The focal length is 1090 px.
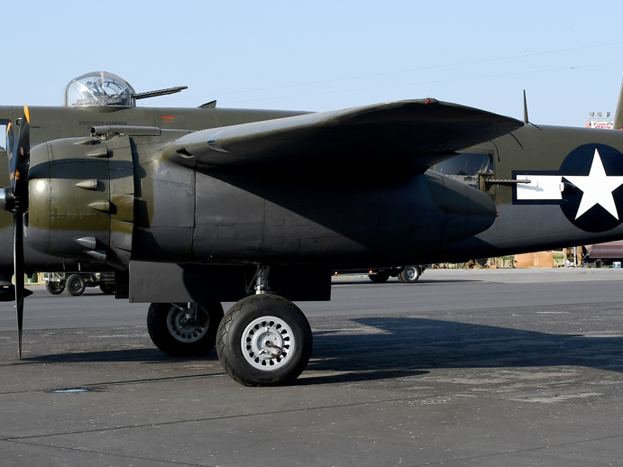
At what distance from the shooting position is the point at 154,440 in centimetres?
939

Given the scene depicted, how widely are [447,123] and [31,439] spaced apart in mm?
5100

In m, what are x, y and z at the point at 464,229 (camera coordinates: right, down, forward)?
(1.98, -0.05, 14.09)

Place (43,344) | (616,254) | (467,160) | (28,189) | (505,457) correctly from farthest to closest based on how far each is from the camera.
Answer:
(616,254), (43,344), (467,160), (28,189), (505,457)

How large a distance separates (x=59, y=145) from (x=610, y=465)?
24.6ft

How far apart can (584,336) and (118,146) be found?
9.90 m

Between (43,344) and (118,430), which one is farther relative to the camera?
(43,344)

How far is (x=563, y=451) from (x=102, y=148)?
6670mm

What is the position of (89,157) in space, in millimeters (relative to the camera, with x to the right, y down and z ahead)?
(-2587, -892, 12782)

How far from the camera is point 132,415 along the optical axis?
35.5 ft

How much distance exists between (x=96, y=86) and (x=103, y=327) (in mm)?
7652

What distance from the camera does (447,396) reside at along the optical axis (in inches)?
475

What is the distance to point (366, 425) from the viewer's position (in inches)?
400

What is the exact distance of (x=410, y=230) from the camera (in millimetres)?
13758

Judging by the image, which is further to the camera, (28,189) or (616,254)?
(616,254)

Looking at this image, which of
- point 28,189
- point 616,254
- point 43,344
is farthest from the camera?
point 616,254

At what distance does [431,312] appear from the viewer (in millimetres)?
25780

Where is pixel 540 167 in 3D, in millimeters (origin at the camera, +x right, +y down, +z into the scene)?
(3213, -931, 15243)

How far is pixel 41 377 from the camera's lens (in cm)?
1382

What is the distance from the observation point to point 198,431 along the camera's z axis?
9.87m

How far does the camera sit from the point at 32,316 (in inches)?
970

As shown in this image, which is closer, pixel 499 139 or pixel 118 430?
pixel 118 430

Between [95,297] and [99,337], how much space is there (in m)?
15.5
